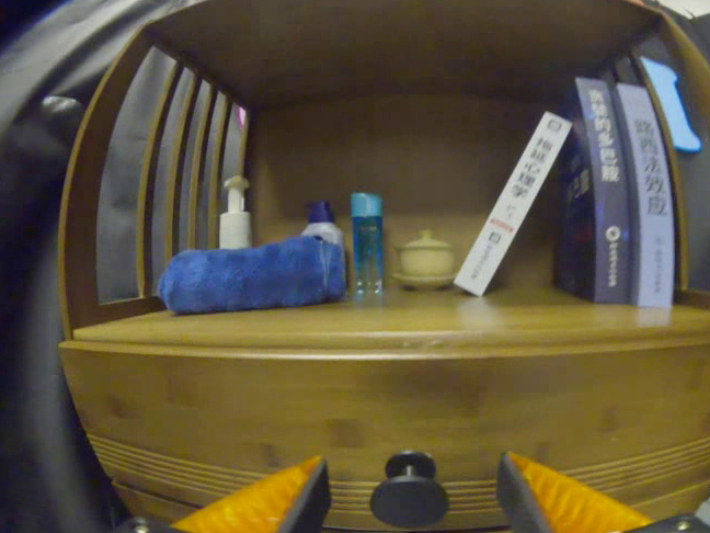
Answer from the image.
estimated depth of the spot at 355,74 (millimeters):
474
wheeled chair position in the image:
wheeled chair not found
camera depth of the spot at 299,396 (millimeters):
179
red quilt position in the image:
no red quilt in this image
